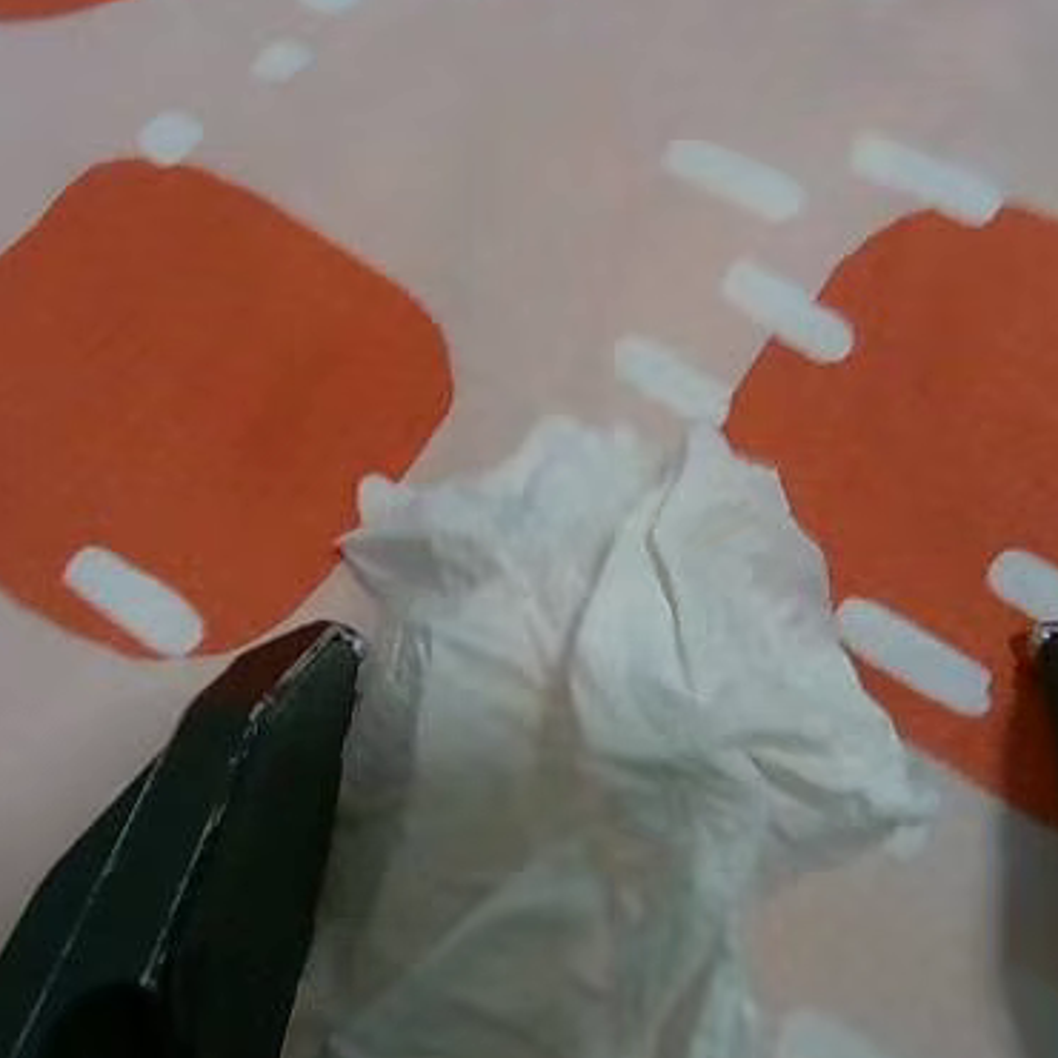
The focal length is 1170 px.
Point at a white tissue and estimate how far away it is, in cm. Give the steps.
Position in the image: (619, 730)
Edges: (347, 769), (877, 839)
Size in pixels = sqrt((877 - 347)^2 + (839 - 769)^2) = 535 px
Real size: about 4.6 cm
Distance from the camera = focal length * real size / size in pixels = 1170 * 4.6 / 535 = 10.1 cm
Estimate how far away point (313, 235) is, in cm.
13.3
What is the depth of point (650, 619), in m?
0.105
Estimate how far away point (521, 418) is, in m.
0.119
